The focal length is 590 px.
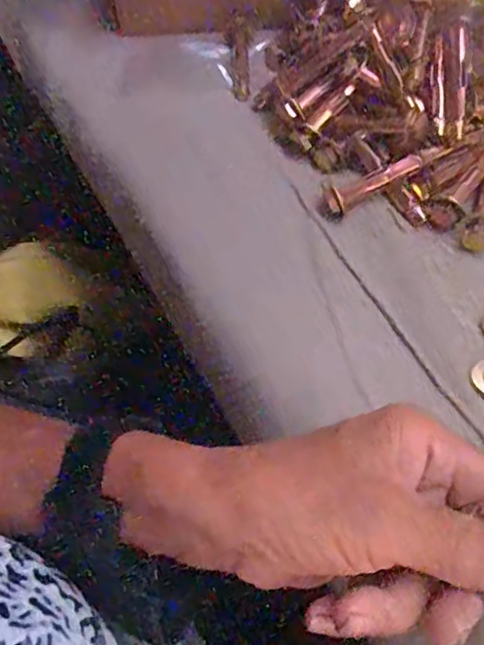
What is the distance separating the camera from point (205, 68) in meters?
0.38

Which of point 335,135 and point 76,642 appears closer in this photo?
point 76,642

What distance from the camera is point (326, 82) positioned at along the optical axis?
13.13 inches

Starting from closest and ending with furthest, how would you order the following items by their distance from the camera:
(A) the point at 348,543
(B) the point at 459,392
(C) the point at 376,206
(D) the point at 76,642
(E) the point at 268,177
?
(A) the point at 348,543, (D) the point at 76,642, (B) the point at 459,392, (C) the point at 376,206, (E) the point at 268,177

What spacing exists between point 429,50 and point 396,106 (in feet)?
0.11

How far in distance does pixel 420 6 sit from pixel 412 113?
0.06m

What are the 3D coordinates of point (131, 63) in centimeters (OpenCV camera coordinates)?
(-7.0, -16.4, 38.9)

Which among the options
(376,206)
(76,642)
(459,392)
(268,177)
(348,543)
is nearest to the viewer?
(348,543)

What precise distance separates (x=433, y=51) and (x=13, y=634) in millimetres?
334

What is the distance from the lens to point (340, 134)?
1.086 feet

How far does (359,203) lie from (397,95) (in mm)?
63

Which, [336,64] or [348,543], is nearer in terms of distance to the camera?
[348,543]

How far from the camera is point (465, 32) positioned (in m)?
0.31

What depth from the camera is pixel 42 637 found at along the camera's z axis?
217 millimetres

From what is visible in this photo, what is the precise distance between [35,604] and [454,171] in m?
0.29

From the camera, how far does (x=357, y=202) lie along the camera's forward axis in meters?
0.32

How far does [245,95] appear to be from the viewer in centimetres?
37.1

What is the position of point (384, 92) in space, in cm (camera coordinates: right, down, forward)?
(7.8, -12.5, 32.3)

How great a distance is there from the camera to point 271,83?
36.3 cm

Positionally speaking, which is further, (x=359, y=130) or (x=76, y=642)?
(x=359, y=130)

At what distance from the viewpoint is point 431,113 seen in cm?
32.3

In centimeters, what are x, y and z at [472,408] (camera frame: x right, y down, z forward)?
(10.5, 3.9, 26.3)

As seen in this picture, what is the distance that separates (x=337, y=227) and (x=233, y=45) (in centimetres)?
15.8
